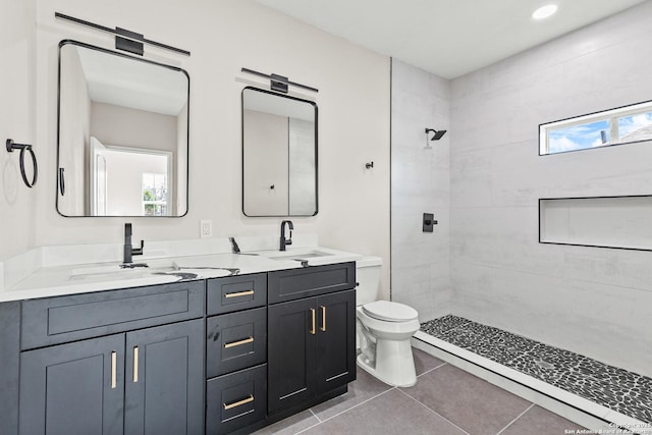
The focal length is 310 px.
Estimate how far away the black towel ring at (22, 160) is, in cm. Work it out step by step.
Edge pixels: (8, 138), (34, 186)
Actual size: about 22.2 cm
Size in pixels = sqrt((34 - 8)^2 + (186 - 138)^2) = 55 px
Depth = focal length * actual size / size in pixels = 310 * 22.2 / 55 = 125.1 cm
